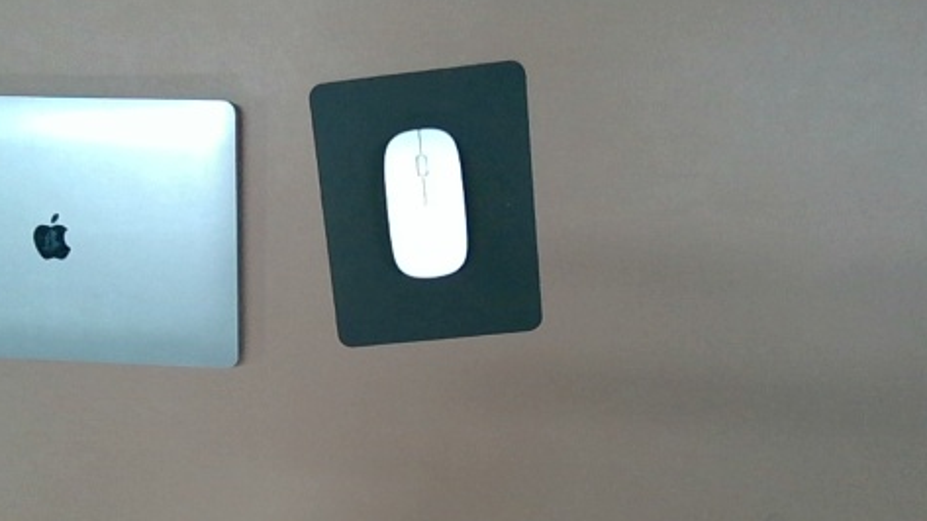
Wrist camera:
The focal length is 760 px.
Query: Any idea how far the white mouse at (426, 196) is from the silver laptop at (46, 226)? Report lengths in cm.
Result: The straight-line distance between the white mouse at (426, 196) and the silver laptop at (46, 226) is 30.7 centimetres.
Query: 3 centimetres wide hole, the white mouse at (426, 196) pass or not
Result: no
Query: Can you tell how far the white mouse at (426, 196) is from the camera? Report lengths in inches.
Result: From where the picture was taken, the white mouse at (426, 196) is about 22.4 inches away.
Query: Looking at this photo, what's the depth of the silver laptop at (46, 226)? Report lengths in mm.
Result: In this image, the depth of the silver laptop at (46, 226) is roughly 610 millimetres.
